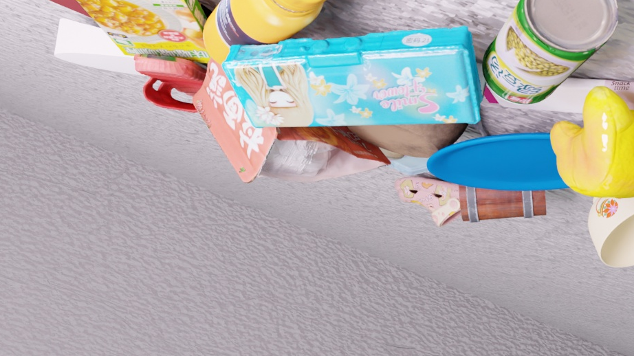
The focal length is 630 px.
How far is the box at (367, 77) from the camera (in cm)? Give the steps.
Edges: (229, 82), (477, 70)
Actual span ≈ 24.0 cm
Apparent span = √((477 - 229)² + (82 - 70)²) = 248 px
Depth = focal length · actual span / apparent span = 630 · 24.0 / 248 = 61.0 cm
